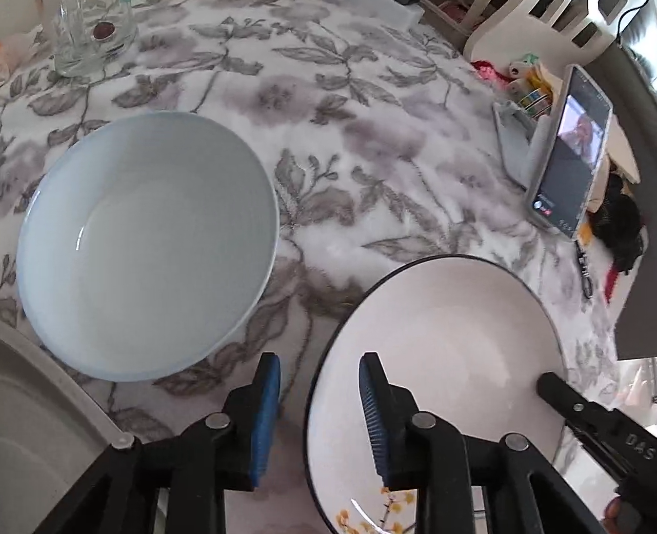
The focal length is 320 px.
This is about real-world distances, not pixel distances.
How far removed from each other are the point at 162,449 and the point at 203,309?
5.8 cm

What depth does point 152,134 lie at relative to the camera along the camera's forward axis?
12.0cm

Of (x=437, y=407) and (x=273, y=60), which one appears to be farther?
(x=273, y=60)

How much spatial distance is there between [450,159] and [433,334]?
139 millimetres

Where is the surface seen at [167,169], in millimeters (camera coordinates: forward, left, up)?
(130, 75, 47)

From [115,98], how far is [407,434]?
25.7 centimetres

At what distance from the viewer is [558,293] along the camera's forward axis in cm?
22.5

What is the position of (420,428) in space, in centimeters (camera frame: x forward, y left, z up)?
(7.4, -2.5, -4.3)

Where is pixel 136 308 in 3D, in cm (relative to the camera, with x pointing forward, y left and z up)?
(12.0, 8.5, -1.8)

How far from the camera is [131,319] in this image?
116 mm

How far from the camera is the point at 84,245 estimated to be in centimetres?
11.6

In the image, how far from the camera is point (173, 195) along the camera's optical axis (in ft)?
0.436

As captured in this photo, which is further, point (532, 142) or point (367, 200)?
point (532, 142)

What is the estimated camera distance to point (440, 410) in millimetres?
164

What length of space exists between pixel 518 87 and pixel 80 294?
0.486m

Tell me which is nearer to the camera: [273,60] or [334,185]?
[334,185]

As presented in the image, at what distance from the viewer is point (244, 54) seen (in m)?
0.206

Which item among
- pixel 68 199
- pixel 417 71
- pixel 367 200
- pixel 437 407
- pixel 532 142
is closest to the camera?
pixel 68 199

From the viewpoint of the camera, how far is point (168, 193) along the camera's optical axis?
13.3cm

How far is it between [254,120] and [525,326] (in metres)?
0.225

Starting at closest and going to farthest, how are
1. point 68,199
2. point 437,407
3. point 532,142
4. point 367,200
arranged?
point 68,199 < point 437,407 < point 367,200 < point 532,142

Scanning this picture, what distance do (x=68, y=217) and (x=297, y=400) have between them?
0.144m

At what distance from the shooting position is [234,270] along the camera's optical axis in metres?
0.120
